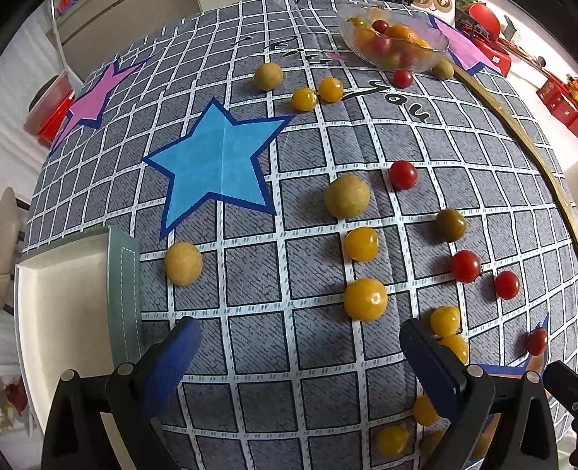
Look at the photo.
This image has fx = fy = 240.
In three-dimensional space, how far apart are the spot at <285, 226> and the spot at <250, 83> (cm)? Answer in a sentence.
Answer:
Measured in 3D, the distance from the spot at <285, 226> to the spot at <250, 83> is 15.4 cm.
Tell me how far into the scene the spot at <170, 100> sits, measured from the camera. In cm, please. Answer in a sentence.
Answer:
The spot at <170, 100> has a depth from the camera of 20.1 cm.
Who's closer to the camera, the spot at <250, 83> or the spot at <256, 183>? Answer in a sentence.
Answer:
In this photo, of the spot at <250, 83> and the spot at <256, 183>, the one closer to the camera is the spot at <256, 183>.
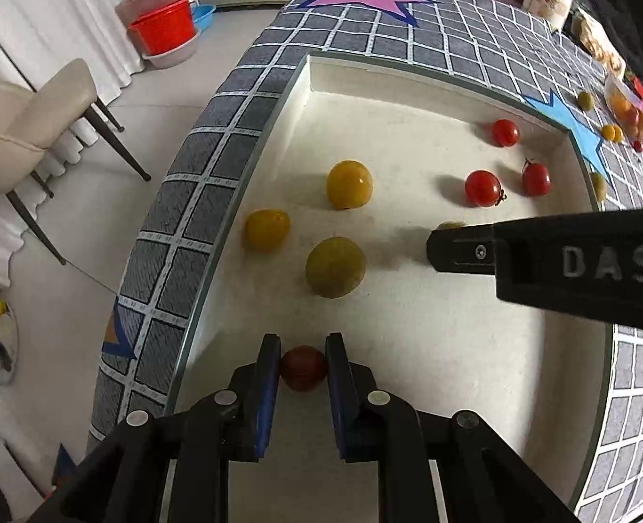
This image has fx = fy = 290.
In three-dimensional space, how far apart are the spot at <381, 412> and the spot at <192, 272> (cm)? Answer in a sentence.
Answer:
Measured in 3D, the distance from the spot at <381, 412> to the spot at <192, 272> is 11.7 cm.
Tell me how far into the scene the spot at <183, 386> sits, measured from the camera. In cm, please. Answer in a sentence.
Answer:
The spot at <183, 386> has a depth from the camera of 11.7 cm.
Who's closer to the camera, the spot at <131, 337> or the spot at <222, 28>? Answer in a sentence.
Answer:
In this photo, of the spot at <131, 337> and the spot at <222, 28>, the one closer to the camera is the spot at <131, 337>.
